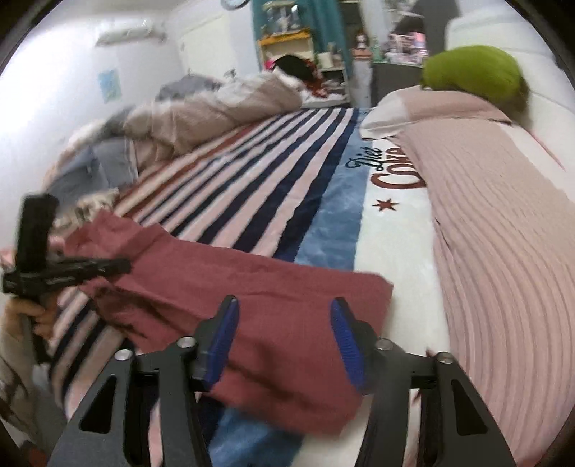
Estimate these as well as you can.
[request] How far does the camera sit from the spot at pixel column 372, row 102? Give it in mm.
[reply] 1839 mm.
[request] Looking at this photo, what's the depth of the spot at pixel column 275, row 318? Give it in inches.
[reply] 7.0 in.
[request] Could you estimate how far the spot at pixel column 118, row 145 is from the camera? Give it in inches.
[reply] 22.6 in.
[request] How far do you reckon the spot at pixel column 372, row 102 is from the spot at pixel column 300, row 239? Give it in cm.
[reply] 234.1 cm.
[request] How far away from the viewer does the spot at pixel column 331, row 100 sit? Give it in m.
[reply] 1.502 m.
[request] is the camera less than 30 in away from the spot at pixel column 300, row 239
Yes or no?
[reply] Yes.
